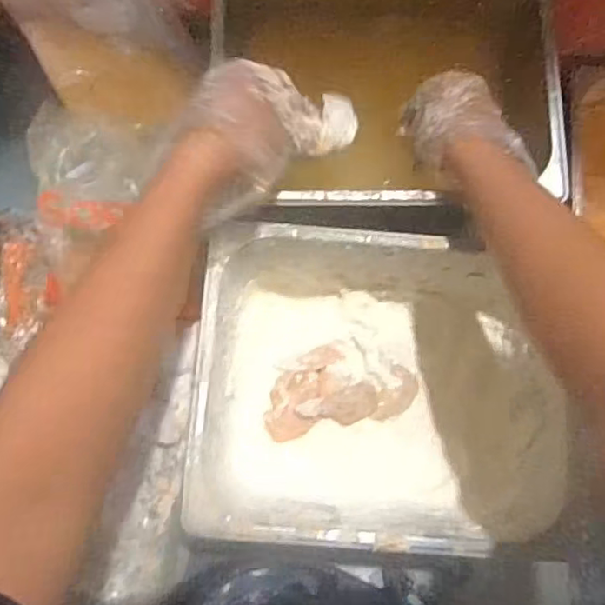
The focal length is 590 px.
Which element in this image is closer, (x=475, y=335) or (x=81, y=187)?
(x=81, y=187)

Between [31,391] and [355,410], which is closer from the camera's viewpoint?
[31,391]

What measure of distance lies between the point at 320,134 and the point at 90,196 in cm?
23.5

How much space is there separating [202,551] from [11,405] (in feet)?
0.96

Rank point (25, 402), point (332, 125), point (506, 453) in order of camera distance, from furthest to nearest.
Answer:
point (506, 453) → point (332, 125) → point (25, 402)

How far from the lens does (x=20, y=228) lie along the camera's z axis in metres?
0.66

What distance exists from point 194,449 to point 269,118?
0.28 m

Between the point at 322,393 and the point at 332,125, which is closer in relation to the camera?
the point at 332,125

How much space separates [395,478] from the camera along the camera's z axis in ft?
2.01

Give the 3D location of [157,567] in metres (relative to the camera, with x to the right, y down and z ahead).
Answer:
(-0.148, 0.271, 0.609)

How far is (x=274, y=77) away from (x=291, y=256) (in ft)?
0.54

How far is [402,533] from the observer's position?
0.50m

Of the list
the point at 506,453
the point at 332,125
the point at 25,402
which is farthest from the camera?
the point at 506,453

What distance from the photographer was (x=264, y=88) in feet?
1.53

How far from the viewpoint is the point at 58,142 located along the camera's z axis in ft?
1.86

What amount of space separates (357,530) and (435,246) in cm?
25.7

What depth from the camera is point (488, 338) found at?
2.132ft

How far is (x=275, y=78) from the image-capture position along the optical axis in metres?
0.49

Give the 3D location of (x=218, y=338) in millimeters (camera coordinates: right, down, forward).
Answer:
(-76, 33, 538)

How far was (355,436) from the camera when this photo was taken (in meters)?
0.63

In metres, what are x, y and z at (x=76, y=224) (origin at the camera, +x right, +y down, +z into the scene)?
(-0.222, -0.076, 0.582)

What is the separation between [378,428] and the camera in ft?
2.05

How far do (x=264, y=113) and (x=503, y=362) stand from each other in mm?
375
